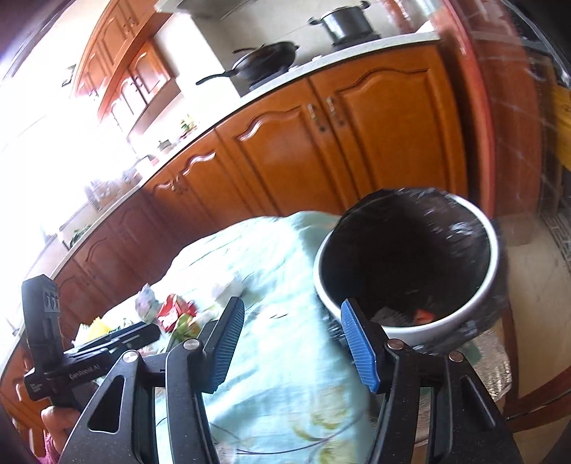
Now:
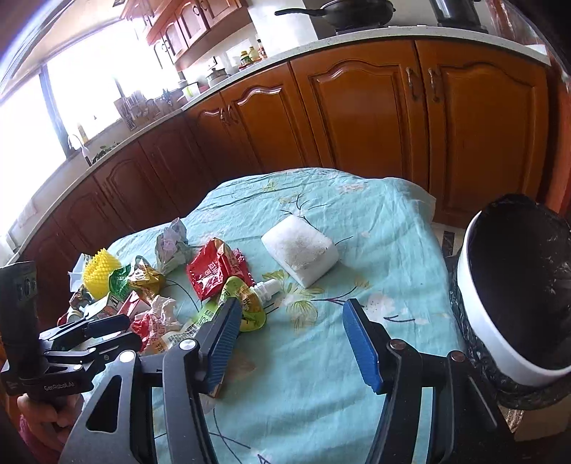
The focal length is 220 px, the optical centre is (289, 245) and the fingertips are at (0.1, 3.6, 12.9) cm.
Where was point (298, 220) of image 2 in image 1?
[228, 267]
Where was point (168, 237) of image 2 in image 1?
[142, 299]
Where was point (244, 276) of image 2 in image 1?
[192, 312]
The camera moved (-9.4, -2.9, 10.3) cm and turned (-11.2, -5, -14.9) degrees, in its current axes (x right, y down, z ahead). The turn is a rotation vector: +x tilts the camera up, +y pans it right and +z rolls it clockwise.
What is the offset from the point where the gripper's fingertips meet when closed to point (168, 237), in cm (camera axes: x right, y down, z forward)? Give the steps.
In image 1: (142, 299)
Lens distortion: too large to triangulate
Estimated depth ≈ 28.1 cm
Right of the camera ≈ -17.3 cm
Down from the camera ≈ -1.1 cm
From the fingertips = (right, down, depth) - fingertips = (-17.3, -1.1, 28.1) - (0.1, 3.6, 12.9) = (-17.4, -4.7, 15.2) cm
Between the fingers? no
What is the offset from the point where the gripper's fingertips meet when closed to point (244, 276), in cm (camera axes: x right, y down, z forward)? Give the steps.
In image 1: (192, 312)
Lens distortion: too large to triangulate
Estimated depth ≈ 23.7 cm
Right of the camera ≈ -4.9 cm
Down from the camera ≈ 3.5 cm
From the fingertips = (right, down, depth) - fingertips = (-4.9, 3.5, 23.7) - (0.1, 3.6, 12.9) = (-5.0, -0.1, 10.8) cm
Between the fingers? no
